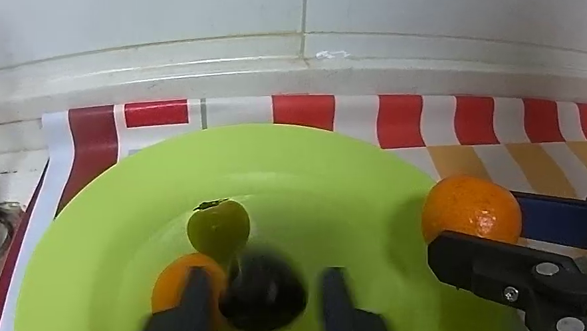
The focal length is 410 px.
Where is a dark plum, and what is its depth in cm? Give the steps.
Pixel: (264, 301)
Edges: (230, 325), (291, 264)
Size in pixels = sqrt((291 - 230)^2 + (325 - 264)^2) = 86 px
Real size ≈ 2.5 cm
Depth = focal length * real size / size in pixels = 410 * 2.5 / 86 = 11.9 cm
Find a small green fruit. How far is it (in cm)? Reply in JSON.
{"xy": [219, 226], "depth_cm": 17.9}
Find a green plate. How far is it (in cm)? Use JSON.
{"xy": [337, 188], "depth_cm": 21.7}
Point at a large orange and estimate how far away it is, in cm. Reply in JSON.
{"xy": [471, 209], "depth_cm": 13.1}
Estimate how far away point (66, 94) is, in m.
0.241
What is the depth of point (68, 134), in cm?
24.8
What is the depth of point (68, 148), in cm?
25.0
